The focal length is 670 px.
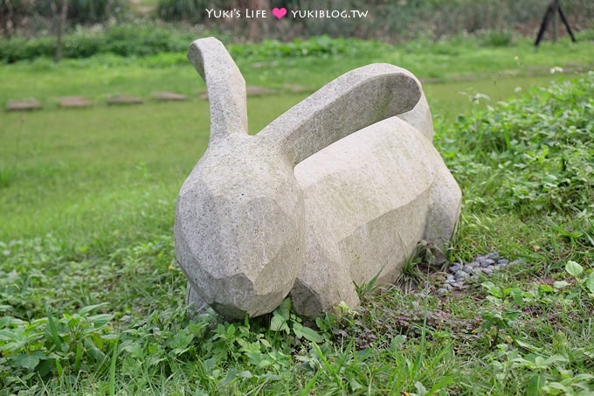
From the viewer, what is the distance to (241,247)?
6.75ft

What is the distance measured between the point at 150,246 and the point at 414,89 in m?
1.94

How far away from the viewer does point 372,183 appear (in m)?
2.84

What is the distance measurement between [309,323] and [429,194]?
985 millimetres

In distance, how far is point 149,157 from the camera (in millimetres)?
6504

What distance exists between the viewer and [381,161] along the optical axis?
296 centimetres

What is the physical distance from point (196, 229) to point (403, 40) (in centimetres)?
1106

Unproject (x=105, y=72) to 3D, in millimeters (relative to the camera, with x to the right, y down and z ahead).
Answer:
(-3093, -2029, 10781)

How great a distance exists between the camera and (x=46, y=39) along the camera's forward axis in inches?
510

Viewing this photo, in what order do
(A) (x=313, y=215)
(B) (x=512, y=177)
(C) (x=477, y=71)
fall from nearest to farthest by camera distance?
(A) (x=313, y=215) → (B) (x=512, y=177) → (C) (x=477, y=71)

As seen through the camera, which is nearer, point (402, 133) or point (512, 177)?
point (402, 133)

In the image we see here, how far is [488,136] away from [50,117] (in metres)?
5.56

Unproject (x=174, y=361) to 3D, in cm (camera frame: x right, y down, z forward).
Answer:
(-43, 57, 232)

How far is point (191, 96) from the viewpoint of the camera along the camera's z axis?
876 cm

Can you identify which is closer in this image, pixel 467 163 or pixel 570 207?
pixel 570 207

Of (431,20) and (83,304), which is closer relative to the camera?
(83,304)

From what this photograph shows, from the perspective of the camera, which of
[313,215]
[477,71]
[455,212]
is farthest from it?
[477,71]

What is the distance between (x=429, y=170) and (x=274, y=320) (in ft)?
4.07

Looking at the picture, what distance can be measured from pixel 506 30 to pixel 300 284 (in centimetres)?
1221

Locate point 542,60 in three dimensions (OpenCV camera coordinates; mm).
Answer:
(3297, -1839, 8961)

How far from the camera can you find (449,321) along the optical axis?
2498 millimetres

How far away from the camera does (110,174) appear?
6.10m

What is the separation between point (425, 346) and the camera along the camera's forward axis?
2318 mm
